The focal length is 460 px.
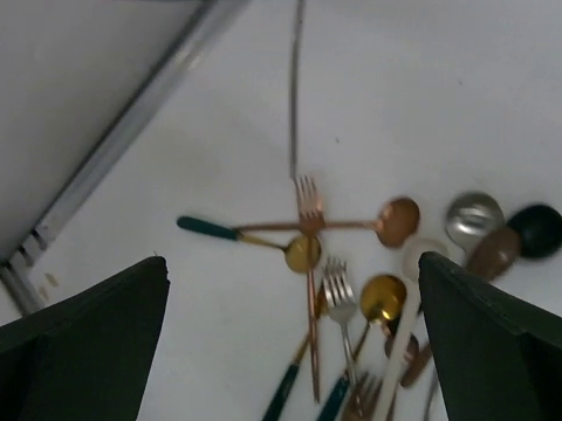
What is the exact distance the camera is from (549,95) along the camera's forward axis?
1.353 ft

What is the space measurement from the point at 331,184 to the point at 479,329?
390 mm

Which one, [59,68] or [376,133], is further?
[59,68]

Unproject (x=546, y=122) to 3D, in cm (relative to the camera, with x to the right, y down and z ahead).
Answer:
(24.3, -8.1, 40.6)

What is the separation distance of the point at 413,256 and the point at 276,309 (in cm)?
14.6

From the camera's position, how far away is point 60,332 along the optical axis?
0.291 ft

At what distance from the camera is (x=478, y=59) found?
1.495 ft

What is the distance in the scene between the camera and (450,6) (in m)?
0.490

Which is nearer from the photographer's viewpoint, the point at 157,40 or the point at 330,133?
the point at 330,133

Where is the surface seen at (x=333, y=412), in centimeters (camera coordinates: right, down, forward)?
(4.5, 17.5, 40.0)

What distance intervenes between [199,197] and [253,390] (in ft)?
0.741

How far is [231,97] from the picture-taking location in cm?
58.2

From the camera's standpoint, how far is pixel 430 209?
16.84 inches

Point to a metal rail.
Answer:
(108, 172)

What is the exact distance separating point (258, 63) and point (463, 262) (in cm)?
34.9

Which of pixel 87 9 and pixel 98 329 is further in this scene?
pixel 87 9

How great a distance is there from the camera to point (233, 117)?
0.569m

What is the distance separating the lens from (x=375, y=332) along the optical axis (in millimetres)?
412
